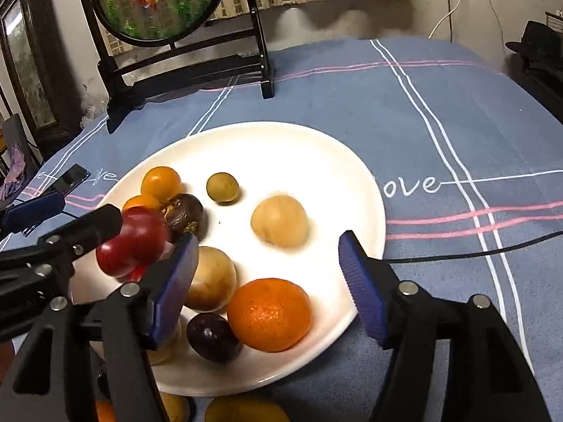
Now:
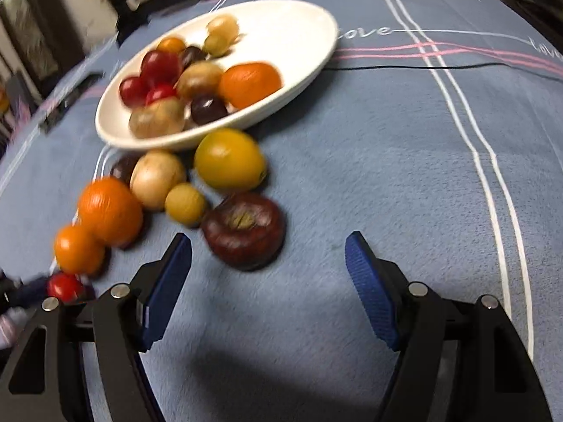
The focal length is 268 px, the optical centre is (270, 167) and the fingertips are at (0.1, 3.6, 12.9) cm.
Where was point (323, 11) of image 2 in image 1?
[355, 156]
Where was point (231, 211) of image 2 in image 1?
out of view
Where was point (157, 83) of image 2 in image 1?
[139, 264]
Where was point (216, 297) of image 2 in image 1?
out of view
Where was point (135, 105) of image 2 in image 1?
[116, 274]
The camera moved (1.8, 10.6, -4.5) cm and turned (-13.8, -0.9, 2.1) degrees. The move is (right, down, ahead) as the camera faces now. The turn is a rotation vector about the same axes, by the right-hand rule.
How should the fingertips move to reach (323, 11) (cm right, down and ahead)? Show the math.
Match in image 1: (355, 156)
Lens distortion: too large to triangulate
Depth ≈ 23.2 cm
Right of the camera ≈ 5.3 cm
Down from the camera ≈ -15.7 cm
Offset = (right, down, depth) - fingertips = (5.3, -15.7, 23.2) - (0.1, 3.6, 12.9) = (5.2, -19.3, 10.3) cm
Between the fingers? no
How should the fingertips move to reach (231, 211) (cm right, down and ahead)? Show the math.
Match in image 1: out of view, so can't triangulate
Depth ≈ 13.5 cm
Right of the camera = (x - centre x) * depth / focal length = (231 - 270) * 13.5 / 268 = -2.0 cm
Down from the camera = (y - centre y) * depth / focal length = (211 - 167) * 13.5 / 268 = 2.2 cm
Offset = (right, down, depth) - fingertips = (-2.0, 2.2, 13.5) - (0.1, 3.6, 12.9) = (-2.1, -1.4, 0.6) cm
Between the fingers? maybe
